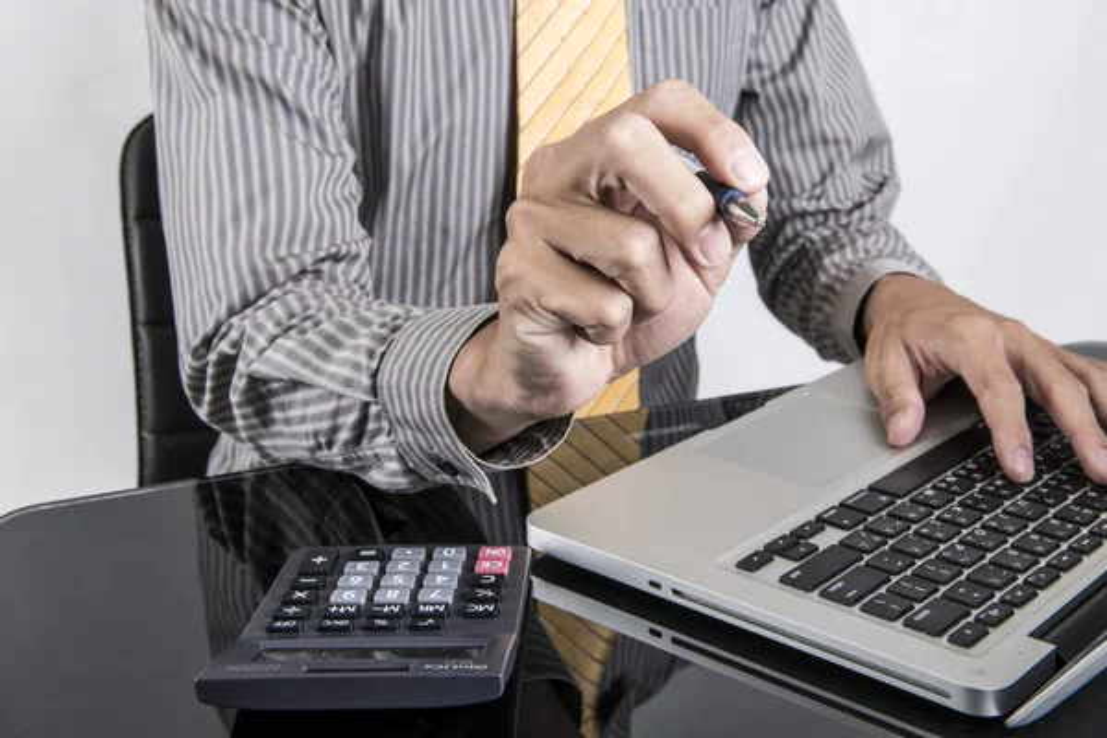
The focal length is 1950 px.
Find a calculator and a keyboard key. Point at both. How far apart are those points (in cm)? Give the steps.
Calculator: pixel (377, 630), depth ≈ 72.7 cm
Keyboard key: pixel (932, 462), depth ≈ 88.7 cm
Gap across the image ≈ 24.4 cm
Depth gap = 88.7 - 72.7 = 16.0 cm
Total distance = sqrt(gap across the image^2 + depth gap^2) = sqrt(24.4^2 + 16.0^2) = 29.2 cm
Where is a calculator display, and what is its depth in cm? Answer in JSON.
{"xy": [366, 654], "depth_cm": 71.5}
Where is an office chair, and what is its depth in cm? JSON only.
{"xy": [154, 327], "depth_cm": 117.8}
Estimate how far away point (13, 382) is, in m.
1.503
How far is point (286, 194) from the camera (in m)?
1.020
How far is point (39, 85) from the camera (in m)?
1.436
